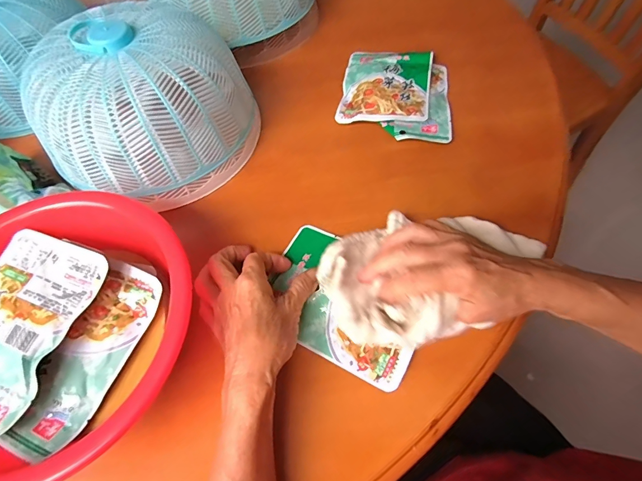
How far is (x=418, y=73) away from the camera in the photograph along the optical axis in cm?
48.6

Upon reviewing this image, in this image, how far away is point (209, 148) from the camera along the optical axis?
0.397 meters

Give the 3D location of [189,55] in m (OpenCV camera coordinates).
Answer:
(-0.131, -0.184, 0.373)

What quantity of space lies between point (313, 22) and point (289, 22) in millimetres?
59

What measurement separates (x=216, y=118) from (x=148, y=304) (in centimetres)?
20.0

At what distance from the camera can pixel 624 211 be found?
1.425 meters

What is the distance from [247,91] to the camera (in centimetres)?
43.7

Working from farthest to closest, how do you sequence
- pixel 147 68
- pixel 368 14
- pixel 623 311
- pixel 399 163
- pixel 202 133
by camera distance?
pixel 368 14, pixel 399 163, pixel 202 133, pixel 147 68, pixel 623 311

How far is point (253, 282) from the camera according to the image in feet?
1.002

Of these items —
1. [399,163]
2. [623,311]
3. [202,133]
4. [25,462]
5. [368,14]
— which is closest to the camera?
[25,462]

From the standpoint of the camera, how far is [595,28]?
0.934m

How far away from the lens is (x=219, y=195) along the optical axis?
1.420 feet

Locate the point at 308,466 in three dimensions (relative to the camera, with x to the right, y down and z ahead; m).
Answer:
(-0.010, 0.179, 0.297)

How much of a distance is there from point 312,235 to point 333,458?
201 mm

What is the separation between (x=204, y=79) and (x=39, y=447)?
1.114 ft

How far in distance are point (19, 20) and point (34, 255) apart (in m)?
0.319

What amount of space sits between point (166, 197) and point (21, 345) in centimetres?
18.5

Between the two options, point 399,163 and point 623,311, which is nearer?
point 623,311

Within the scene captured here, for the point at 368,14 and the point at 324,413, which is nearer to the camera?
the point at 324,413

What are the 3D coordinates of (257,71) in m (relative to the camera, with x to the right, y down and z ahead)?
(-0.086, -0.229, 0.506)

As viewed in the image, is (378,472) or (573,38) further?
(573,38)

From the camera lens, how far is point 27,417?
27.9cm

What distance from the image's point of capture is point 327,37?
56.3 centimetres
